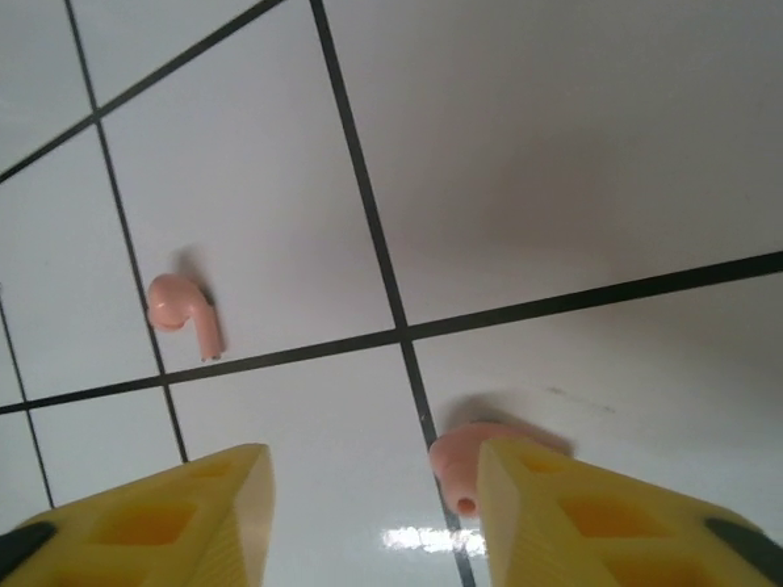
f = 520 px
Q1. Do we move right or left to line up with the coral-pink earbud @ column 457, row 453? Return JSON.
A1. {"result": "right"}

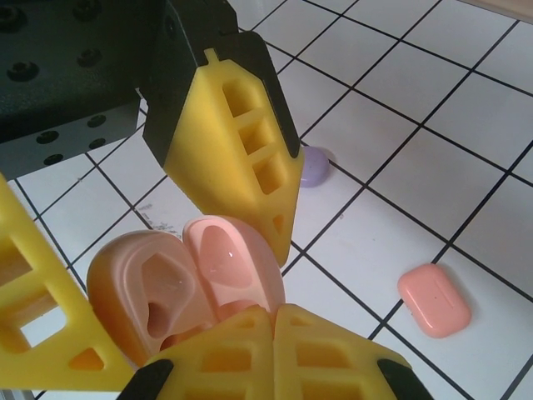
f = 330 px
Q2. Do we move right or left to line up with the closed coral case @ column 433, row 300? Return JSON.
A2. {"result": "right"}

